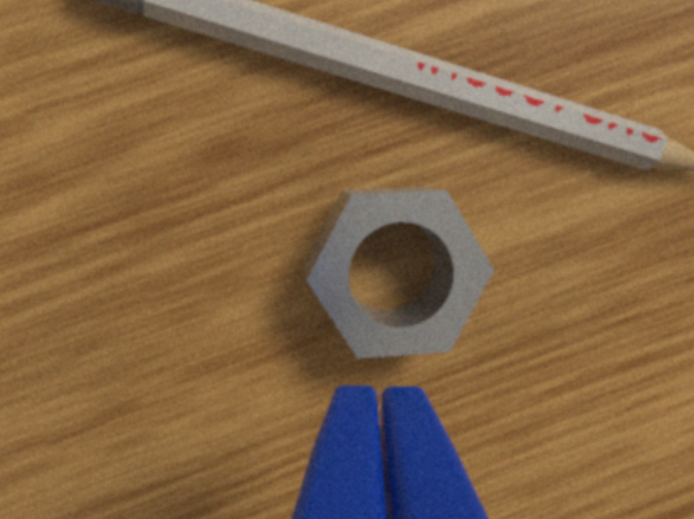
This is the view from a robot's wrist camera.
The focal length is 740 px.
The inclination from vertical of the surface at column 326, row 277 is 90 deg.
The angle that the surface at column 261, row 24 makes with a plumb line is 90 deg.
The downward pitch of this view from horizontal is 80 deg.
